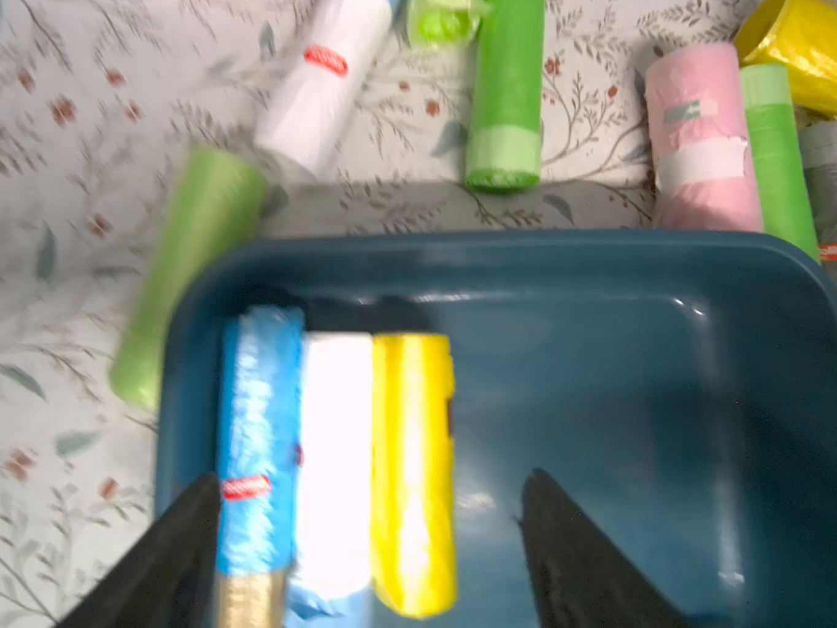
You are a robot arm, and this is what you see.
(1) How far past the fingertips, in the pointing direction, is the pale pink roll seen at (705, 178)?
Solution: 18.2 cm
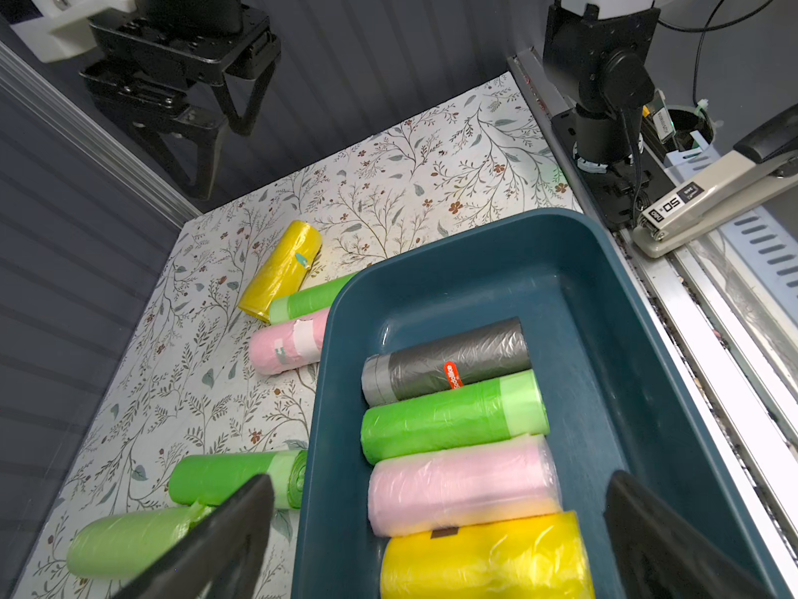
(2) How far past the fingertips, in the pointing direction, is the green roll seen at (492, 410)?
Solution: 12.0 cm
